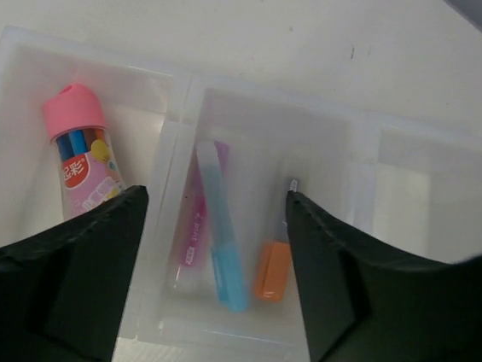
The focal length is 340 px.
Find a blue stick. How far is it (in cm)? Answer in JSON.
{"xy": [221, 242], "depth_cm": 25.8}
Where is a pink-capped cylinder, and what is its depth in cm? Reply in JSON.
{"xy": [78, 153], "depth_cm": 23.4}
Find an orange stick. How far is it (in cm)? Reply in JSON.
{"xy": [275, 270], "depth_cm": 25.7}
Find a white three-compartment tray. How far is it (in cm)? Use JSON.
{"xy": [178, 105], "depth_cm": 21.2}
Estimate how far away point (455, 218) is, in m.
0.270
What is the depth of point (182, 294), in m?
0.249
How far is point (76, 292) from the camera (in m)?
0.084
